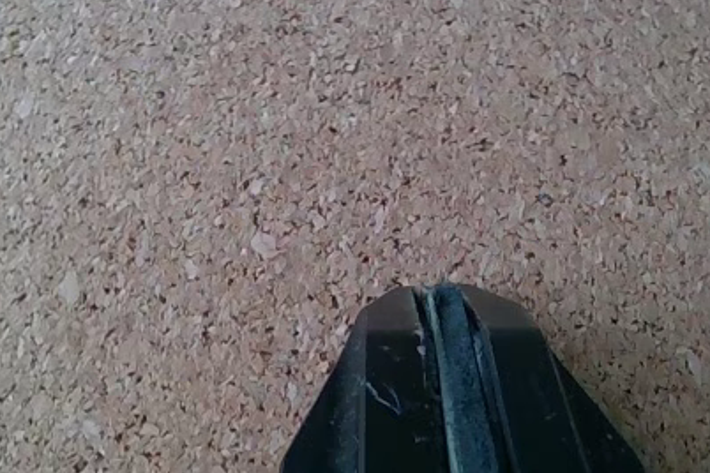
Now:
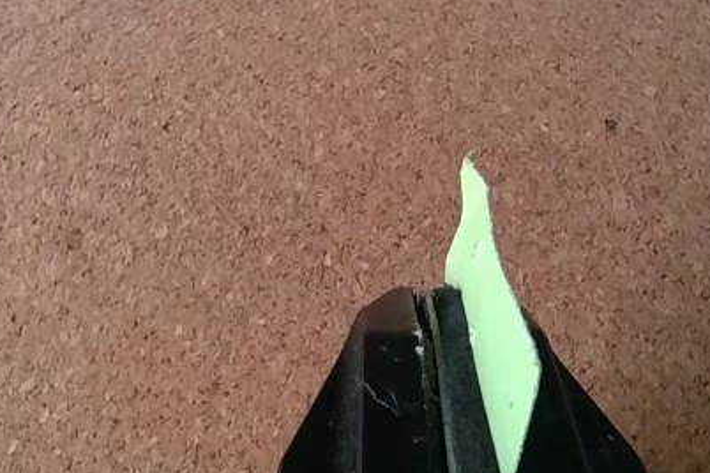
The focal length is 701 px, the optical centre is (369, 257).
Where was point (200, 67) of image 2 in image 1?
out of view
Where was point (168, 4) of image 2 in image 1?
out of view
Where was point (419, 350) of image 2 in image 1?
on the gripper
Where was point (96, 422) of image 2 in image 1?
out of view
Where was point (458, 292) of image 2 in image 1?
on the gripper
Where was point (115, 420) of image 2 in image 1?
out of view
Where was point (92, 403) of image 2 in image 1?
out of view
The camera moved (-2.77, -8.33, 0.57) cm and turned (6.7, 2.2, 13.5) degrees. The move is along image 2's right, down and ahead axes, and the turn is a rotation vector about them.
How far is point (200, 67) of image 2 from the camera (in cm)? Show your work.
Match in image 1: out of view, so can't triangulate
Depth ≈ 18.7 cm
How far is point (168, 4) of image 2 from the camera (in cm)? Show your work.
Match in image 1: out of view, so can't triangulate
Depth ≈ 19.9 cm
